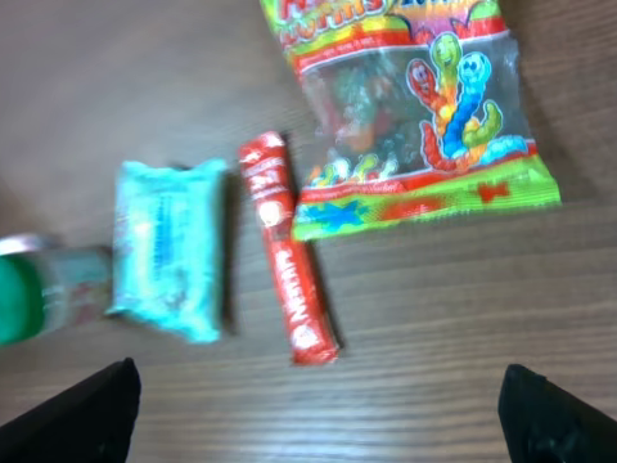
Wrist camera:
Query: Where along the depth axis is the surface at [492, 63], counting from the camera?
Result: Close to 20.6 centimeters.
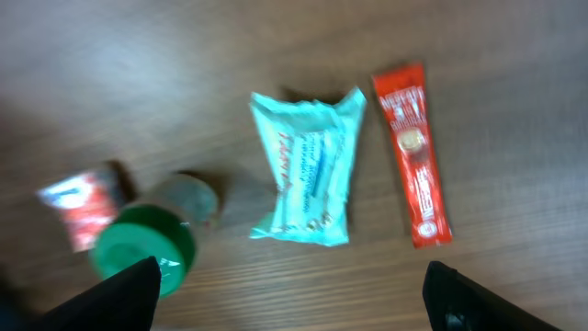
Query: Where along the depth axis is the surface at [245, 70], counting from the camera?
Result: Close to 23.0 centimeters.
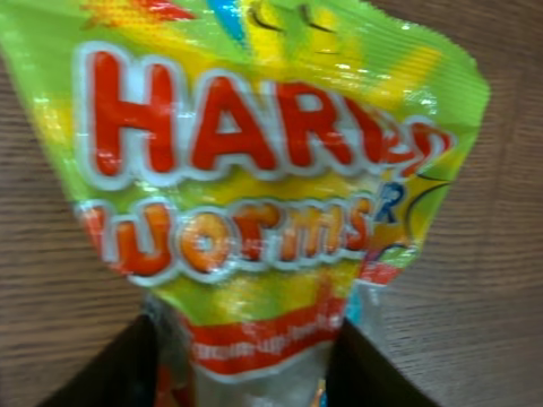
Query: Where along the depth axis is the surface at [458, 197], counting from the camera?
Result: Close to 16.2 centimeters.
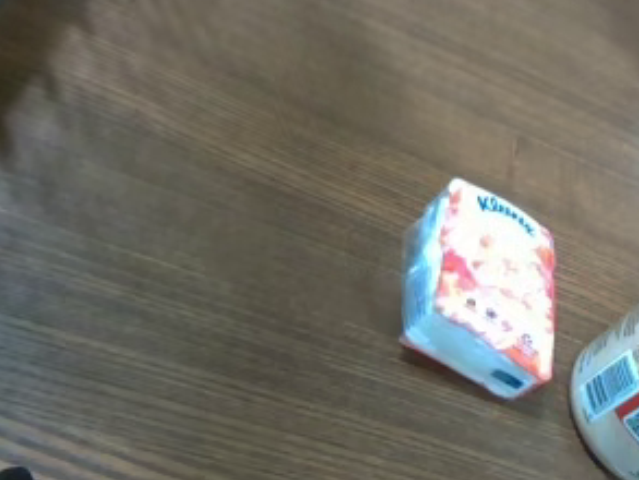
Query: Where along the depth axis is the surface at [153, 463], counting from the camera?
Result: Close to 21.3 centimeters.
